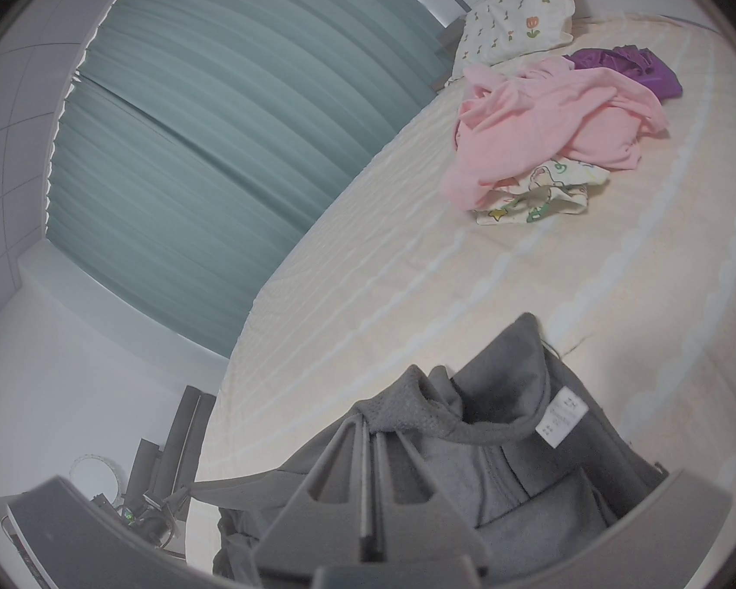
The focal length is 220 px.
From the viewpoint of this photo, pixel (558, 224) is 6.3 inches away.
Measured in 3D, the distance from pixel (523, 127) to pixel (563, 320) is 7.2 inches.
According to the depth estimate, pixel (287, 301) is 27.3 inches from the camera.
